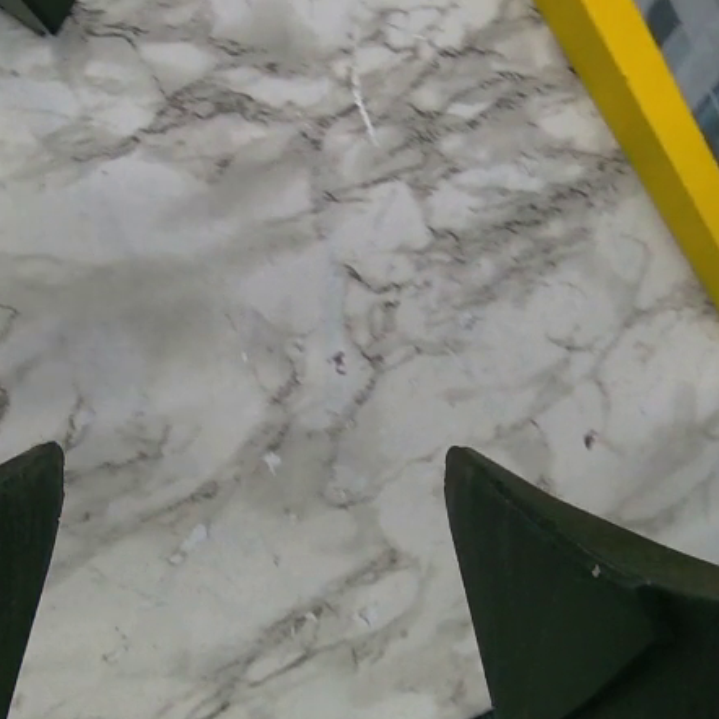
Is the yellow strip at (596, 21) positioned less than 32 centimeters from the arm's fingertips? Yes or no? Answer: Yes
